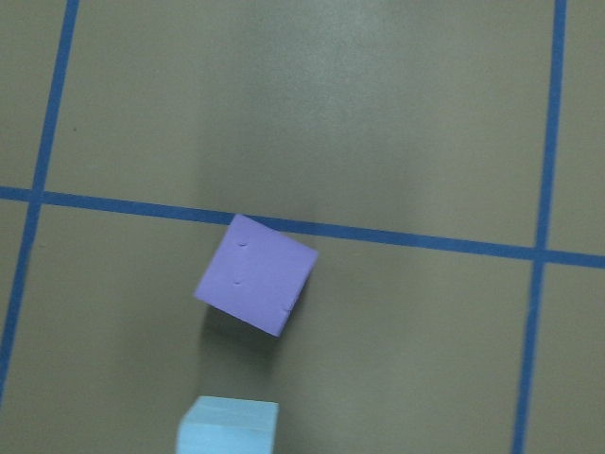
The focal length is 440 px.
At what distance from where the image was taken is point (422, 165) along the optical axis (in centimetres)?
35.0

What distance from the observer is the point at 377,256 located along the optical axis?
34.4 centimetres

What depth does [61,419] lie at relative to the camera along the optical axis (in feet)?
1.08

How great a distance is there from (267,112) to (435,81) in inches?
5.49

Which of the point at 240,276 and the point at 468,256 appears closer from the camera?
the point at 240,276

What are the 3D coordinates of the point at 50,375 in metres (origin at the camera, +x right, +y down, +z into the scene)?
(-0.193, 0.115, 0.333)

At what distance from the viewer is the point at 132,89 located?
352 mm

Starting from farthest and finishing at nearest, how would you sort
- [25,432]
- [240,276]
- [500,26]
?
[500,26]
[25,432]
[240,276]

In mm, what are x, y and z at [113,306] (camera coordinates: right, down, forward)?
(-146, 63, 338)

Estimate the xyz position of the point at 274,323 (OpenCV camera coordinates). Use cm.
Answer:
(-1.8, 6.3, 28.0)

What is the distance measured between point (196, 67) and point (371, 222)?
0.622 ft

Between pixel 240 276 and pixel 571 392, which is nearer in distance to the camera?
pixel 240 276

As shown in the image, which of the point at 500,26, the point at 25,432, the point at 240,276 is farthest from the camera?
the point at 500,26

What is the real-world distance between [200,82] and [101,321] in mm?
204

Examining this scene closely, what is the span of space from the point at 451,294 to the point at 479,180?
94 millimetres

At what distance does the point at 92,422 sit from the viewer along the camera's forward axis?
0.33m

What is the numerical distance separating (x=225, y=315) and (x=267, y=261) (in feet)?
0.27

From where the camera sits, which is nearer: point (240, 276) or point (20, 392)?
point (240, 276)

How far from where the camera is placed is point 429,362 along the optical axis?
1.108ft

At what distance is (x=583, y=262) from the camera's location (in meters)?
0.35

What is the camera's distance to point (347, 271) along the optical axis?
0.34m

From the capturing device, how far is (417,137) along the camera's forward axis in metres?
0.35

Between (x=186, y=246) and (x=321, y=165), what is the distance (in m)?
0.12
